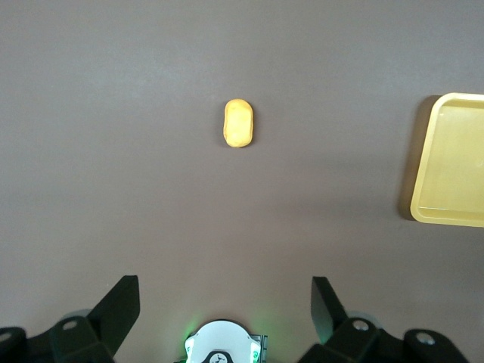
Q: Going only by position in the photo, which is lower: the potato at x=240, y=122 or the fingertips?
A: the fingertips
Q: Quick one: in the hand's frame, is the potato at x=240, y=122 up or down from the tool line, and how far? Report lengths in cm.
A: 14.4 centimeters up
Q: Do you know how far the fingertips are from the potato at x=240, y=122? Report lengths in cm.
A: 43.2 centimeters
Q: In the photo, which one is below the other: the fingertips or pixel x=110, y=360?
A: pixel x=110, y=360
